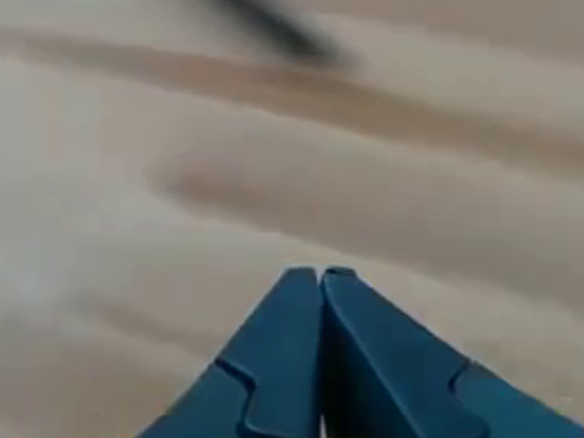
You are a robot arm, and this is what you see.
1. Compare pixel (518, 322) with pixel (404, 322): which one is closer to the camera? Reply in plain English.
Pixel (404, 322), by the look of it.
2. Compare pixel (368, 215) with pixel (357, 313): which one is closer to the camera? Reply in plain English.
Pixel (357, 313), by the look of it.
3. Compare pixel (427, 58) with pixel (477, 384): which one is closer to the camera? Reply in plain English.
Pixel (477, 384), by the look of it.
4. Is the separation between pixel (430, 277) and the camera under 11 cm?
no
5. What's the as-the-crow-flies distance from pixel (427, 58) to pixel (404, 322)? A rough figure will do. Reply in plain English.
roughly 20 cm
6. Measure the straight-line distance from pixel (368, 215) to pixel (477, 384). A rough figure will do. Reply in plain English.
approx 18 cm
